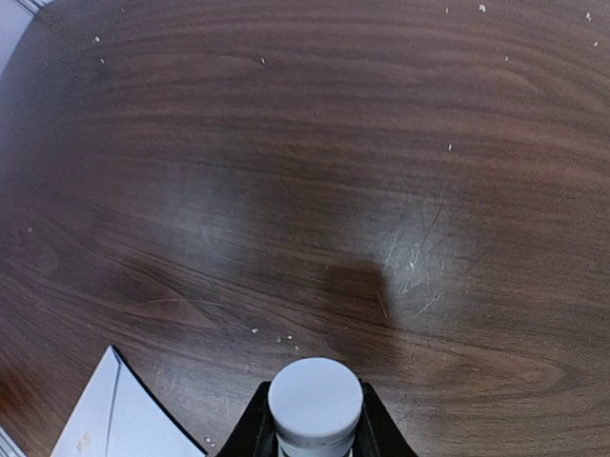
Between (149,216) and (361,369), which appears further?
(149,216)

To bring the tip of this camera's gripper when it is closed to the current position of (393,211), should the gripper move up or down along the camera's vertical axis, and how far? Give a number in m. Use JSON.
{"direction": "up", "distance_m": 0.063}

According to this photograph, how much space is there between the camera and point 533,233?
163 mm

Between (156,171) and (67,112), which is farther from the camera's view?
(67,112)

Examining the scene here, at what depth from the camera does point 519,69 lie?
18.1 cm

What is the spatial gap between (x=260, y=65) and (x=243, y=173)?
3.51 inches

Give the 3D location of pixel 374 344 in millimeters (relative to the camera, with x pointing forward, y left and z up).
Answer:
(173, -37, -67)

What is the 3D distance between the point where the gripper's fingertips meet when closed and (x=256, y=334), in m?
0.102

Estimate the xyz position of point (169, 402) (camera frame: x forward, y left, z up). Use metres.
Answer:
(0.192, 0.100, -0.125)

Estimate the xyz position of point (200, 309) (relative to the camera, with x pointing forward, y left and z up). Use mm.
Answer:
(198, 71, -54)

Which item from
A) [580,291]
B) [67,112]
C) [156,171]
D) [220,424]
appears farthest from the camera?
[67,112]

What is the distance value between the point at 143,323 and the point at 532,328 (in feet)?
0.845

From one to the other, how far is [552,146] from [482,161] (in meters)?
0.056

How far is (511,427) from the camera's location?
0.144 m

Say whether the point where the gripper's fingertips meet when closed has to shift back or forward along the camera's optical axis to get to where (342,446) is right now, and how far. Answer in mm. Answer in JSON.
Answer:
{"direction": "back", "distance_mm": 22}

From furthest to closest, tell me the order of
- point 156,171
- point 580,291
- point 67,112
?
point 67,112, point 156,171, point 580,291

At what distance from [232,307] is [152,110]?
17.5 centimetres

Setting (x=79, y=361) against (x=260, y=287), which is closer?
(x=260, y=287)

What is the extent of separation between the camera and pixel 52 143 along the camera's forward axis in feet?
0.889

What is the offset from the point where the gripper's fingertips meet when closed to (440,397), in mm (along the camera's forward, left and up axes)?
(66, -74, -44)

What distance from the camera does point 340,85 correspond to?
20.5 cm

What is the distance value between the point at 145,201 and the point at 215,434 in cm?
17.6

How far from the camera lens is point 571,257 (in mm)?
154

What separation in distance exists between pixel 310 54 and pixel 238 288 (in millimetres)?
172

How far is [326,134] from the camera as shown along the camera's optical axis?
201 mm

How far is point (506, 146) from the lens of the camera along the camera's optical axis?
175mm

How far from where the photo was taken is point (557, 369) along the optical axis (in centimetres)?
14.4
